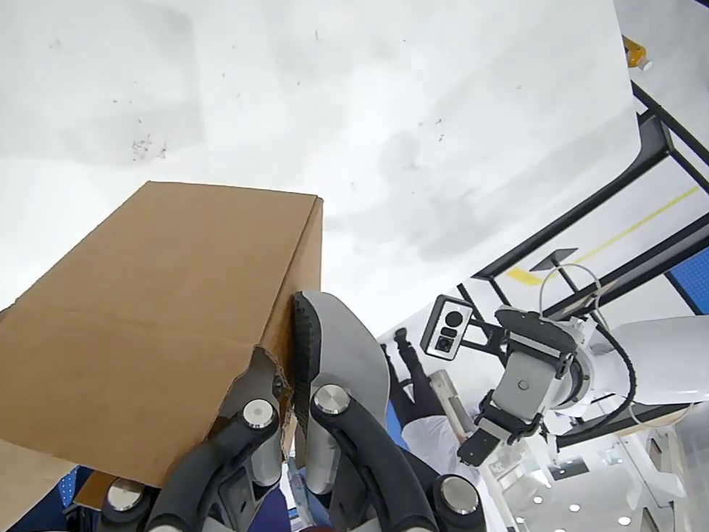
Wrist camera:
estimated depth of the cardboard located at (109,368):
0.091m
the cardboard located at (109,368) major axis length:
0.115m
